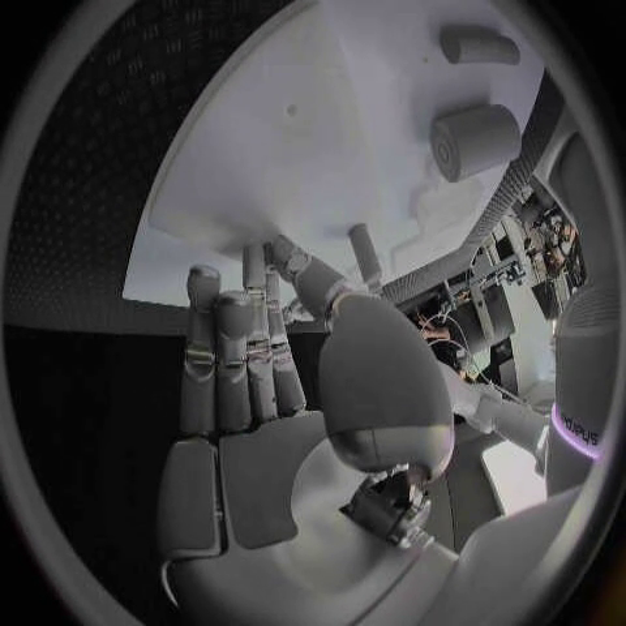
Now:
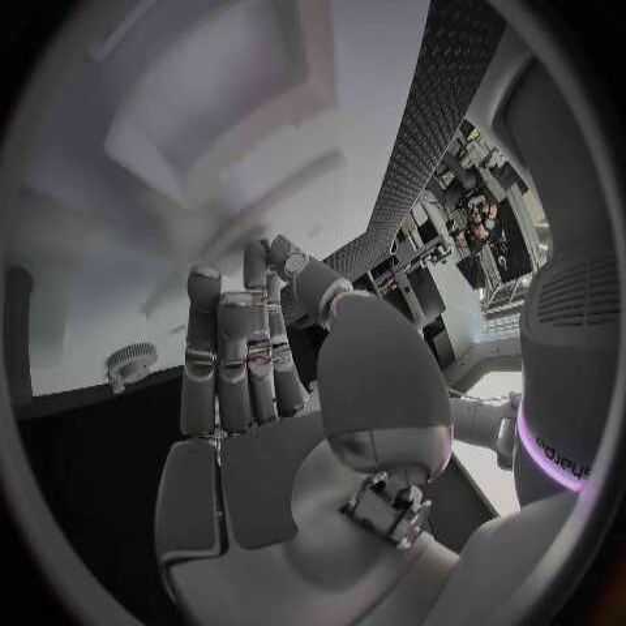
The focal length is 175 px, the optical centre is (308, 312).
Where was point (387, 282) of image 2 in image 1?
[462, 293]
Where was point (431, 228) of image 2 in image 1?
[507, 245]
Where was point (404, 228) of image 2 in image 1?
[483, 242]
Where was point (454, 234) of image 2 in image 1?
[531, 254]
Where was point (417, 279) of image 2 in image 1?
[491, 296]
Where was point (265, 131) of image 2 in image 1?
[444, 210]
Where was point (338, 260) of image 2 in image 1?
[436, 265]
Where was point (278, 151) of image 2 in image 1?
[443, 216]
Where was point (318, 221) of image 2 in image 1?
[441, 241]
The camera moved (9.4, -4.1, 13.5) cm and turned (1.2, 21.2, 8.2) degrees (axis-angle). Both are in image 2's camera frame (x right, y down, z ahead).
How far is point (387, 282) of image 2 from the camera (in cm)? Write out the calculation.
In image 1: (462, 293)
Lens distortion: too large to triangulate
Depth ≈ 123.9 cm
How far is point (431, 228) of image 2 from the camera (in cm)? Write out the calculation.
In image 1: (507, 245)
Lens distortion: too large to triangulate
Depth ≈ 113.5 cm
